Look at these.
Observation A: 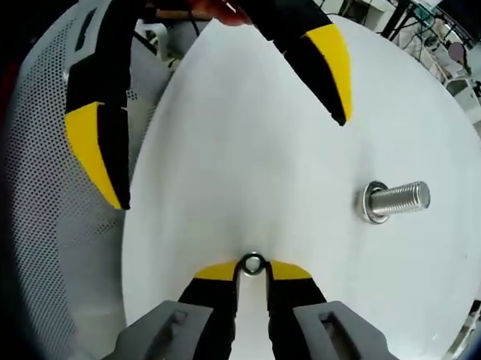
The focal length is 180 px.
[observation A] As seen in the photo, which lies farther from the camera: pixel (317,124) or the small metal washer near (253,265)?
Pixel (317,124)
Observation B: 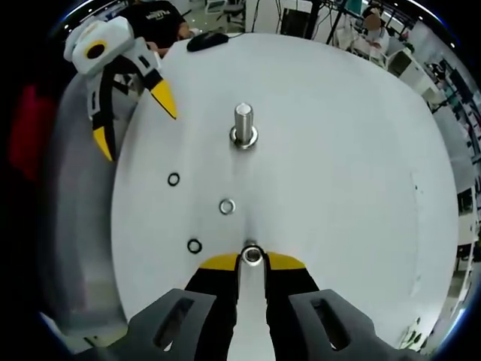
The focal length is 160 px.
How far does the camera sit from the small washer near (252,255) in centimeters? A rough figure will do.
Approximately 13 centimetres
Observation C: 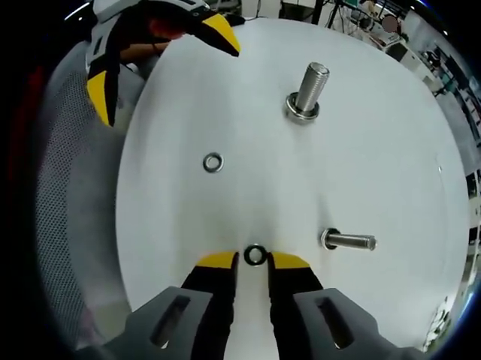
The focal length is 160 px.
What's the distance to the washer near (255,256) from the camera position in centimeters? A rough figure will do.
Approximately 12 centimetres
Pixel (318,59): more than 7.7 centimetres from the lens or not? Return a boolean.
True
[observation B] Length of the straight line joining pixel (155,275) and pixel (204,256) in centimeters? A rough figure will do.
Approximately 8 centimetres
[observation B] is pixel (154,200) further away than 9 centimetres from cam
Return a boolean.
True
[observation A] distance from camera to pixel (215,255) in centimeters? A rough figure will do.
Approximately 12 centimetres
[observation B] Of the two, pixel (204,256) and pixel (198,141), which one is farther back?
Pixel (198,141)
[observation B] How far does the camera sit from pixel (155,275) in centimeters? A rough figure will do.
Approximately 16 centimetres
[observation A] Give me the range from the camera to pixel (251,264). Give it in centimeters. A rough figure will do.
Approximately 12 centimetres
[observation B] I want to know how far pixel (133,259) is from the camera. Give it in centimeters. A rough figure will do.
Approximately 17 centimetres
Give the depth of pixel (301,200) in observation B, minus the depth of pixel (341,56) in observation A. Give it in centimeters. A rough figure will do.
14 centimetres
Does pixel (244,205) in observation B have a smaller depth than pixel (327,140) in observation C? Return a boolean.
False
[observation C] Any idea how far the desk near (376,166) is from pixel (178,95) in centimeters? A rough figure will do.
Approximately 25 centimetres
